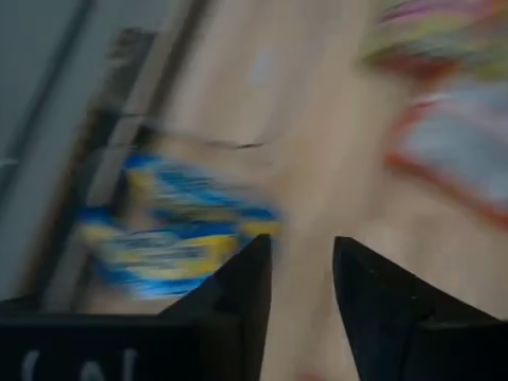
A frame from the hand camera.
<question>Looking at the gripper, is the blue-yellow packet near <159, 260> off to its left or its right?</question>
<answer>left</answer>
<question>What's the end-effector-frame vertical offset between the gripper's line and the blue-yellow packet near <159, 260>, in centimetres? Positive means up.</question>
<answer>-9.1</answer>
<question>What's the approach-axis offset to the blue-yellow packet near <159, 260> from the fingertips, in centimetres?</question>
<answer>14.6</answer>
